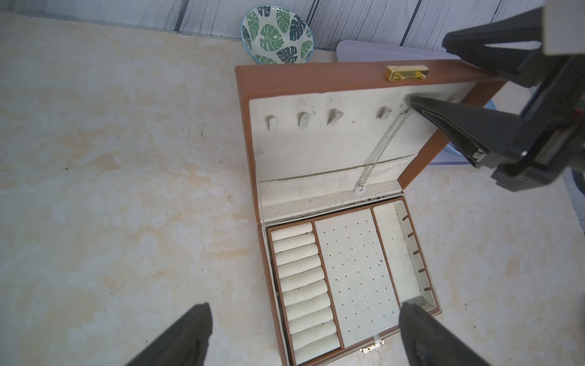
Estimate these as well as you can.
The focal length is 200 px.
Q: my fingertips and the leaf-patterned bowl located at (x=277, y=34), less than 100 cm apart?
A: yep
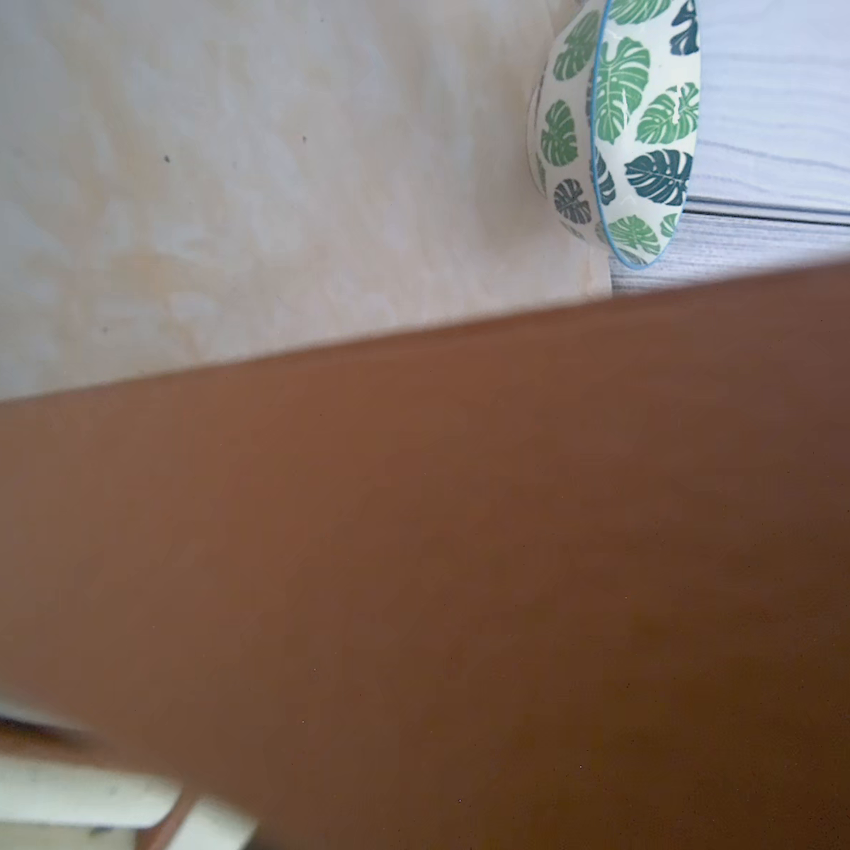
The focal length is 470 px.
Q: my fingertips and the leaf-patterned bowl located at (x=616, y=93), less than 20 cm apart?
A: nope
